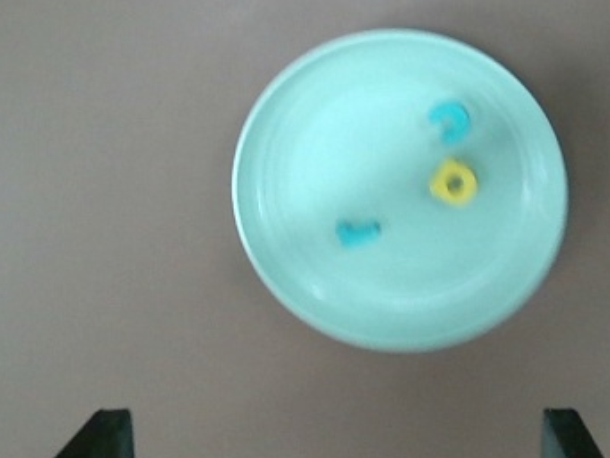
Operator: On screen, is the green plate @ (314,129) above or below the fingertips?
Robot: The green plate @ (314,129) appears above the fingertips in the image.
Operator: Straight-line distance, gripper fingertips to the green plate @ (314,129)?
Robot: The fingertips are 26.8 centimeters from the green plate @ (314,129).
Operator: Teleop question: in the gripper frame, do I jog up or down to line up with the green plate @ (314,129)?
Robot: In the gripper's frame, pointing straight at the green plate @ (314,129) requires the gripper to move up.
